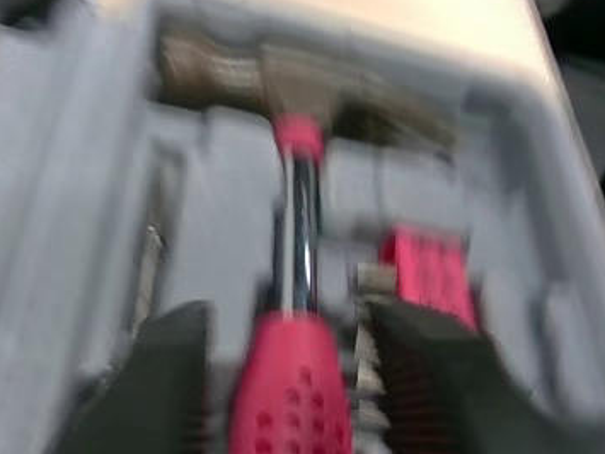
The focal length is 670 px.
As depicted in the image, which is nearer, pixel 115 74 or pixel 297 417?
pixel 297 417

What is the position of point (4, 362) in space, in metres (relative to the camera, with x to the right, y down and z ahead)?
(-0.048, 0.022, 0.103)

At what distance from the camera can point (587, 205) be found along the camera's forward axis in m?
0.171

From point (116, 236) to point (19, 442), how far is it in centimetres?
4.2

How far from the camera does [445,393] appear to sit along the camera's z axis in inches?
2.94

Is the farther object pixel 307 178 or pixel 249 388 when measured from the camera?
pixel 307 178

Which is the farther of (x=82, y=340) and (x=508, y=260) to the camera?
(x=508, y=260)

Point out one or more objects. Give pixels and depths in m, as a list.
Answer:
- tool case (106, 159): 0.134 m

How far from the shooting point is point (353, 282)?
0.444ft

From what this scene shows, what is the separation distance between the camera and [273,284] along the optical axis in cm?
12.8

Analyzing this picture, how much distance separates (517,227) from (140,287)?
0.286ft

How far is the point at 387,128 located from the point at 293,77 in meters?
0.026

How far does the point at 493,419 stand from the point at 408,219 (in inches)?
3.15

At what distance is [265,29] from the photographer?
0.169 meters

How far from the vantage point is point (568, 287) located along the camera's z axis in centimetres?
15.0

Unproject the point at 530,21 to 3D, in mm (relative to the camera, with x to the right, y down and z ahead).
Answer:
(75, -68, 233)

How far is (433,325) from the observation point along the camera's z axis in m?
0.092

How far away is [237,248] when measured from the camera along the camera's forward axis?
131 millimetres
